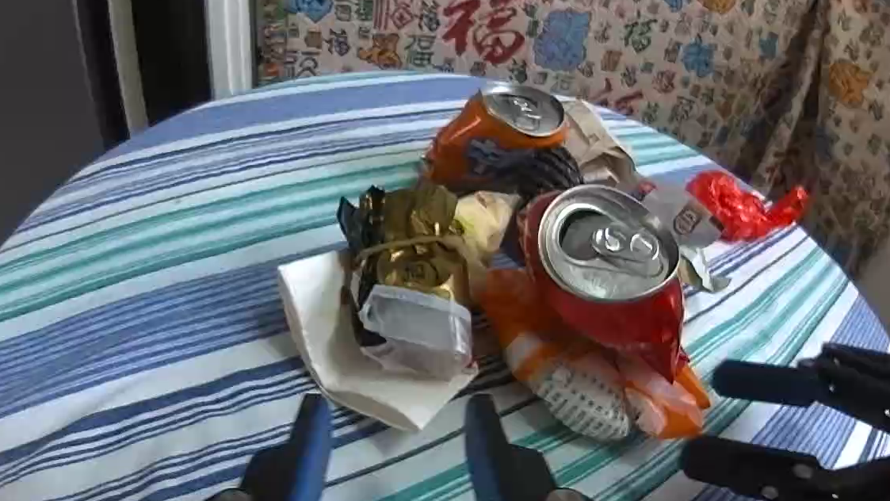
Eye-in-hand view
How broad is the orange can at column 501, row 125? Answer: around 1.7 in
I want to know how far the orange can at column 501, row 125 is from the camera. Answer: around 9.6 in
